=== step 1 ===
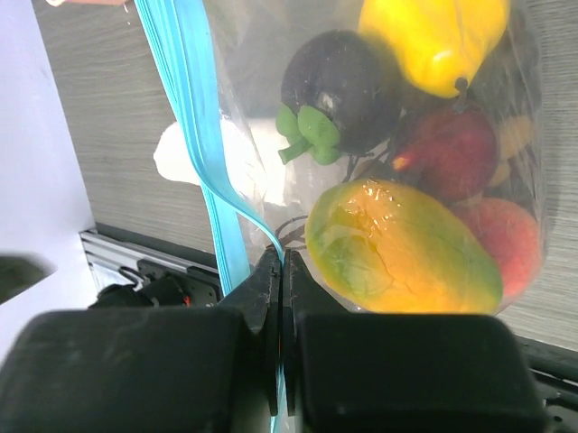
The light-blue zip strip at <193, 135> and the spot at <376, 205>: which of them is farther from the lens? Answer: the spot at <376, 205>
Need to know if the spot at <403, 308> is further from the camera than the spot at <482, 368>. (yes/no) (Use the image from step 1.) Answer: yes
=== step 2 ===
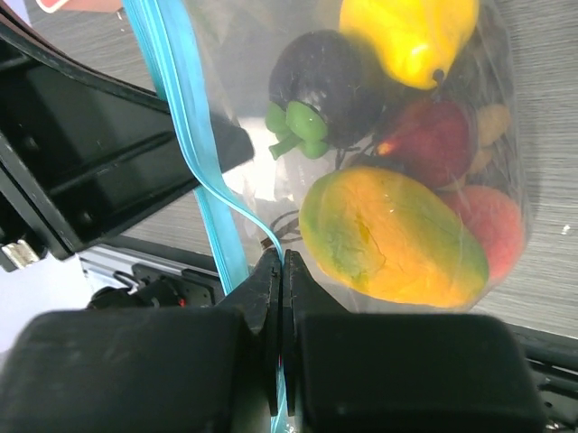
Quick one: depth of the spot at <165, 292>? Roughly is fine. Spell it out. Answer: five hundred sixty-five millimetres
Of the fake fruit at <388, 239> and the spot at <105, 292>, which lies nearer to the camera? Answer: the fake fruit at <388, 239>
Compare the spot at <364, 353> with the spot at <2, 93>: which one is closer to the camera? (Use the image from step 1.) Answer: the spot at <364, 353>
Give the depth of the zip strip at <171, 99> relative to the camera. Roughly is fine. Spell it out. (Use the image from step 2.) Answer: one hundred twenty-five millimetres
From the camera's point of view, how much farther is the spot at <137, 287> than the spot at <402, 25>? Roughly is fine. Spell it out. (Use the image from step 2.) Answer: four hundred seventy millimetres
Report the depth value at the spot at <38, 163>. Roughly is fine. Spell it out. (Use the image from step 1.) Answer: six hundred fifty-seven millimetres
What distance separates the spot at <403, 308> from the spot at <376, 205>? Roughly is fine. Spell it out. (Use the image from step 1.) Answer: forty-nine millimetres
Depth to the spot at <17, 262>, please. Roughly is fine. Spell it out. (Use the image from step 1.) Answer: one hundred thirty-seven millimetres
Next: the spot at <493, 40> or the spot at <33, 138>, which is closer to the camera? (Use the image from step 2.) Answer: the spot at <33, 138>
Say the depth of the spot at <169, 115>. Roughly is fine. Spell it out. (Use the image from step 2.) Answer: one hundred thirty-six millimetres
